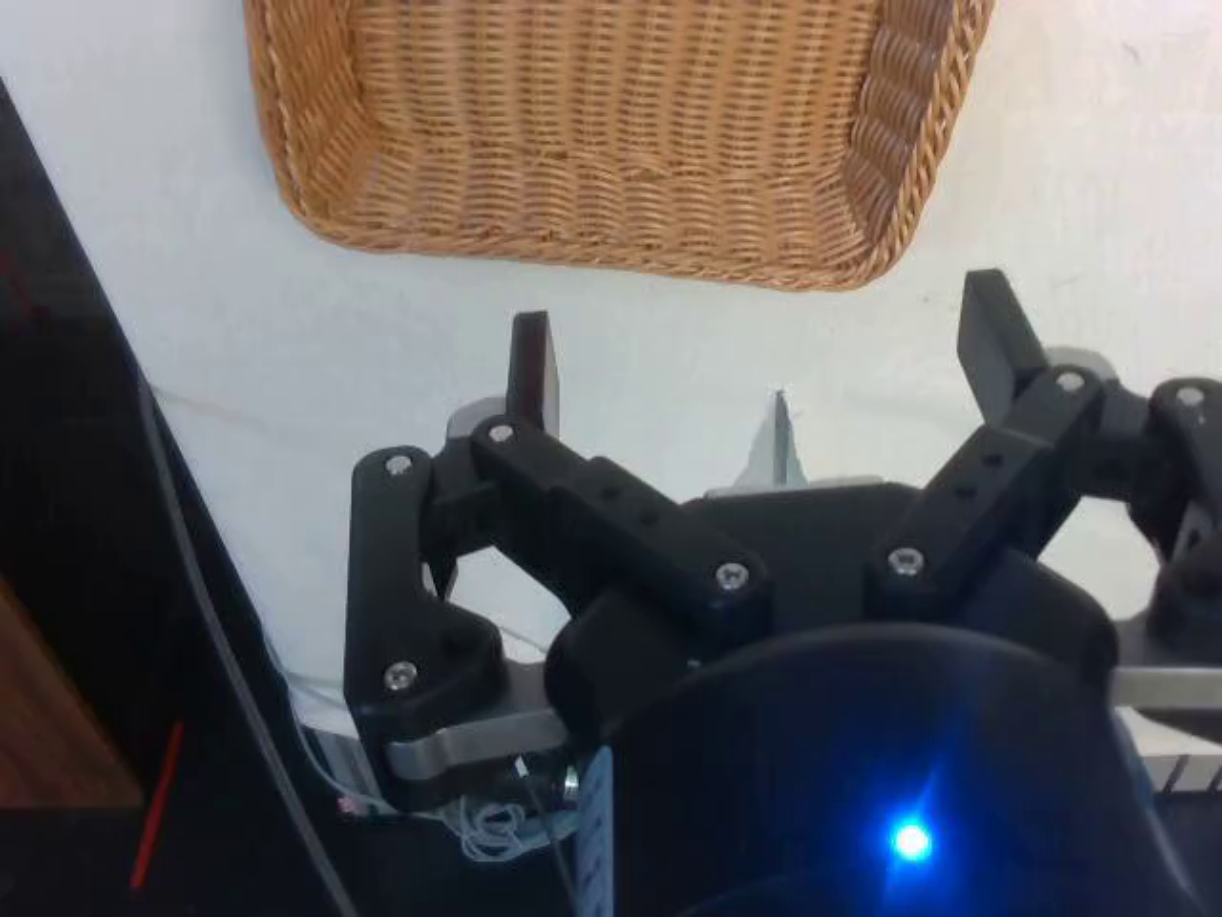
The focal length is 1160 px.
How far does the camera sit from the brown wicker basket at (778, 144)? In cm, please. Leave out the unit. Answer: 57.1
